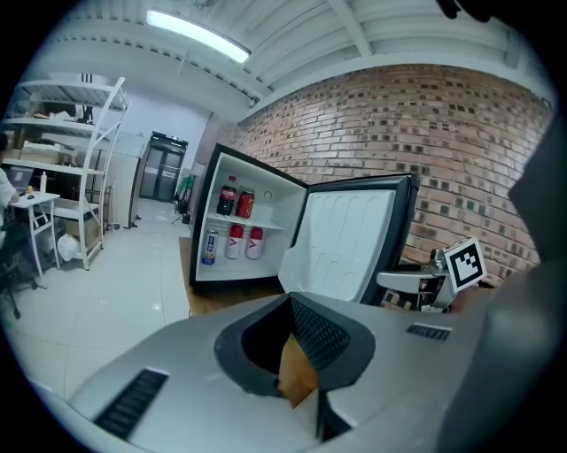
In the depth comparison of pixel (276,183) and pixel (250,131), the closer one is pixel (276,183).
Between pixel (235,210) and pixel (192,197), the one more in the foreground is pixel (235,210).
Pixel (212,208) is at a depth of 490 mm.
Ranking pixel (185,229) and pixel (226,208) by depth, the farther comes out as pixel (185,229).
